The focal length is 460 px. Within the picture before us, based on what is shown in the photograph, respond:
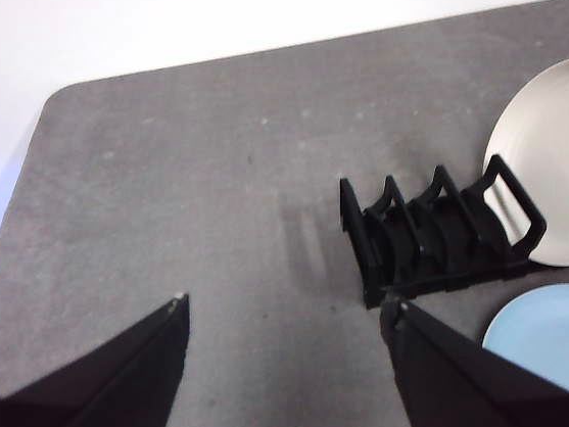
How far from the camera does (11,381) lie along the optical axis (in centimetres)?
48.0

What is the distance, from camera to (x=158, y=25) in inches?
30.83

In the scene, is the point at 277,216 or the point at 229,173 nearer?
the point at 277,216

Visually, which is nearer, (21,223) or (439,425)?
(439,425)

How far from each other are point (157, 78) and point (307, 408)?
24.52 inches

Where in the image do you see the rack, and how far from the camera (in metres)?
(432, 234), 0.513 metres

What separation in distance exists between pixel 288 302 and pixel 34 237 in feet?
1.157

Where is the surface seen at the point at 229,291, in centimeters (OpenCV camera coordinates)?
(-6.2, 8.7, 51.8)

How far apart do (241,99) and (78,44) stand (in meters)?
0.300

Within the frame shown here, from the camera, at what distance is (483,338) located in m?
0.450

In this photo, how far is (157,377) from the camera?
10.6 centimetres

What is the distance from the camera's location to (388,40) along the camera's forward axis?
80.3 centimetres

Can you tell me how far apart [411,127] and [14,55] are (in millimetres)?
663

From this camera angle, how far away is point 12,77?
81.4 centimetres

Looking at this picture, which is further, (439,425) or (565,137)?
(565,137)

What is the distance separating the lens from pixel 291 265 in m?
0.532

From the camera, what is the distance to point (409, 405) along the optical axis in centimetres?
11.3

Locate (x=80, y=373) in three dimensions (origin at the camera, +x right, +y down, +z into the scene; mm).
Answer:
(-38, 30, 87)
